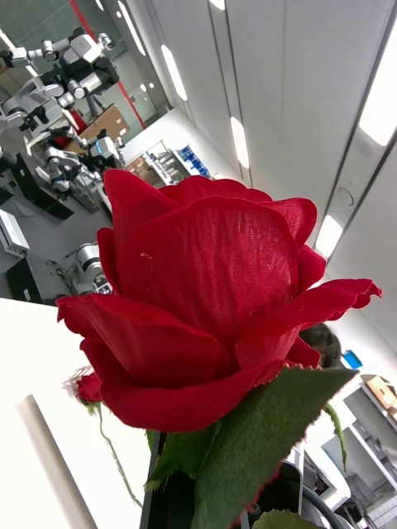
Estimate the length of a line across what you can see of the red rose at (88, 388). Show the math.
True size ≈ 5.7 cm
Edges: (88, 375), (90, 403)
Size in pixels = √((90 − 88)² + (403 − 375)²) = 28 px
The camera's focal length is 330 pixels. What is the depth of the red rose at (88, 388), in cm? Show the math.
Distance = focal length × true size / size in pixels = 330 × 5.7 / 28 = 67.2 cm
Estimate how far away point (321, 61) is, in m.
2.599
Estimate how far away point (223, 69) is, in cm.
416.3
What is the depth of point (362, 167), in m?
2.924
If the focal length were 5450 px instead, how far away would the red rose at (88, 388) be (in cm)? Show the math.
Distance = focal length × true size / size in pixels = 5450 × 5.7 / 28 = 1109.5 cm
